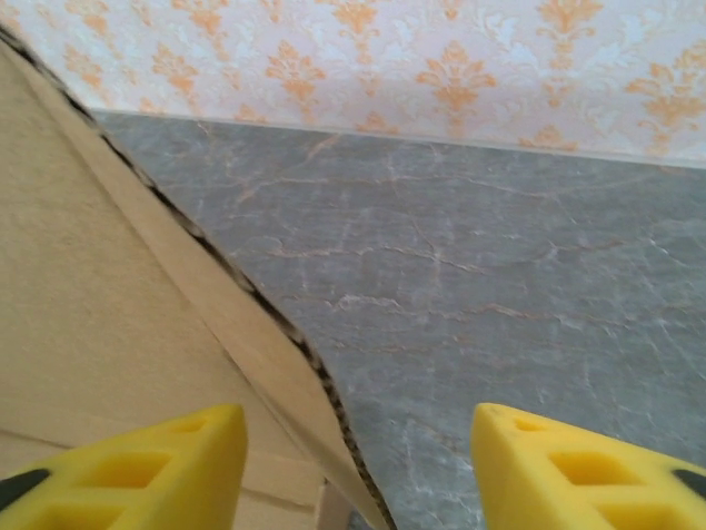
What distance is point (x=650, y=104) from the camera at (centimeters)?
Maybe 28 centimeters.

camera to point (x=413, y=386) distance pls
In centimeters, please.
The camera is 23 centimeters from point (x=413, y=386).

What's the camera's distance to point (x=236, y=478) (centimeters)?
That's 9 centimeters.

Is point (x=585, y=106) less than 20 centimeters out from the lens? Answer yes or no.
No

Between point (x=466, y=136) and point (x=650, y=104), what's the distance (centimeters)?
Around 13 centimeters, point to point.

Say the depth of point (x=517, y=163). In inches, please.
12 inches, roughly.

